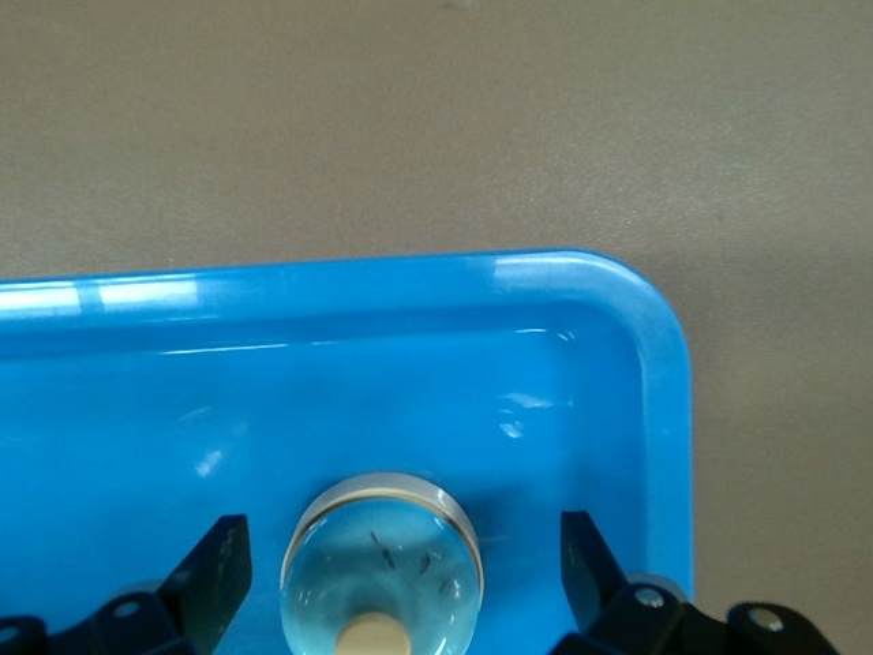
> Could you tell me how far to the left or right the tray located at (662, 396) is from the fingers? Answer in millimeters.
right: 73 mm
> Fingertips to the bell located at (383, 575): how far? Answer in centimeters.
about 2.3 cm
